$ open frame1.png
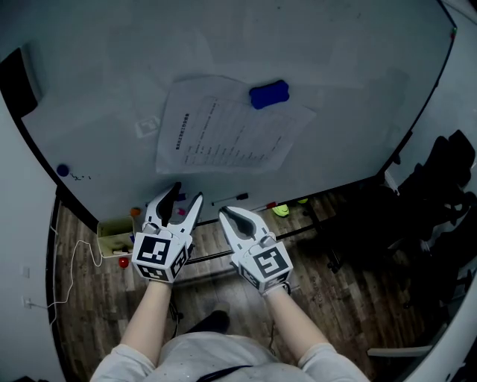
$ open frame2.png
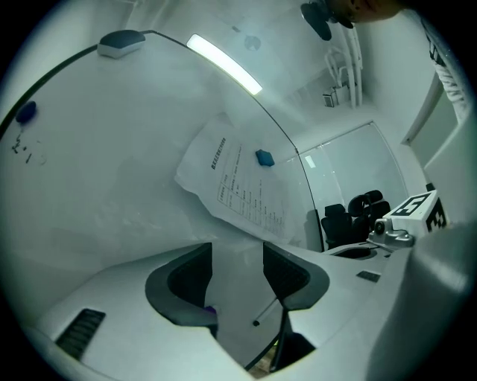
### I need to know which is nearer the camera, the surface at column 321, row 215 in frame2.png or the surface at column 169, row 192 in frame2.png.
The surface at column 169, row 192 in frame2.png is the nearer one.

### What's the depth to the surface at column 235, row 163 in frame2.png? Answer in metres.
I'd say 0.199m.

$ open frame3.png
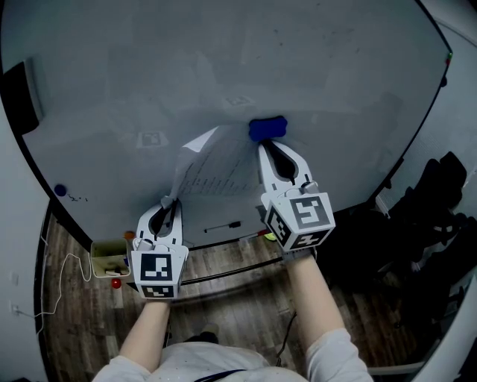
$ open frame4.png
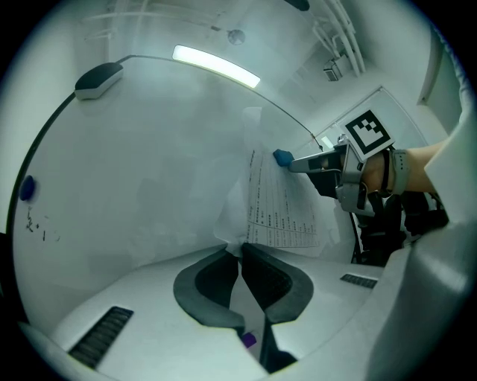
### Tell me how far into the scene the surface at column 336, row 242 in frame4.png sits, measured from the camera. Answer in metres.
0.279m from the camera.

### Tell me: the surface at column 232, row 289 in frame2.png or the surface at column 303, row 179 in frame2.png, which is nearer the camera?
The surface at column 232, row 289 in frame2.png, by the look of it.

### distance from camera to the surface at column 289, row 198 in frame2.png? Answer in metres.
About 0.361m from the camera.

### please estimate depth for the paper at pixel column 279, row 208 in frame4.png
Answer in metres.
About 0.190m.

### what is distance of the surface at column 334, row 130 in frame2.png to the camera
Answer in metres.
1.704m or so.

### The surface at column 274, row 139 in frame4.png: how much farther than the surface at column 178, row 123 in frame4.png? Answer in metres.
The surface at column 274, row 139 in frame4.png is 0.144m farther back.

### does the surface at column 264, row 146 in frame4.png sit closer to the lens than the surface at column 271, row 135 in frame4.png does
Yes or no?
yes

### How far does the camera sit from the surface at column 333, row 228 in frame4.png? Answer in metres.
Its depth is about 0.298m.

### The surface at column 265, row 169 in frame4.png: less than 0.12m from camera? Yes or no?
no

